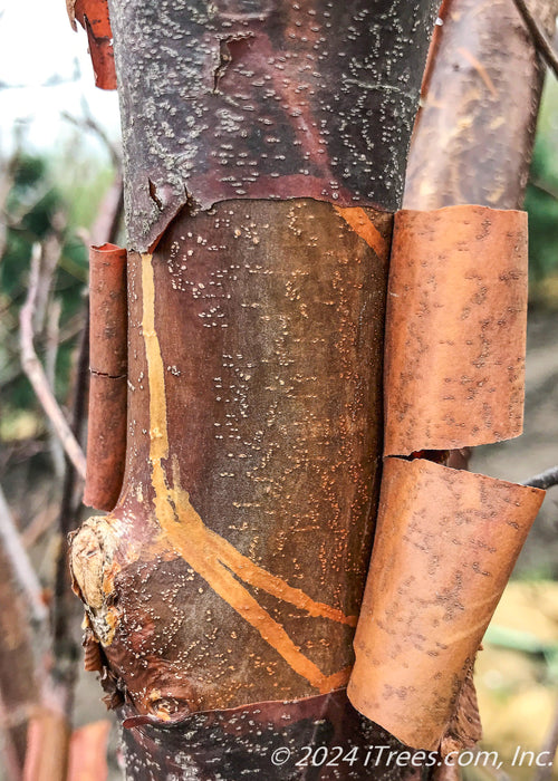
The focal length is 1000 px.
* **the reddish-tan bark at x=106, y=376 distance from lens:** 26cm
* **estimated width of the reddish-tan bark at x=106, y=376:** 1cm
* **the reddish-tan bark at x=106, y=376 longest visible dimension:** 7cm
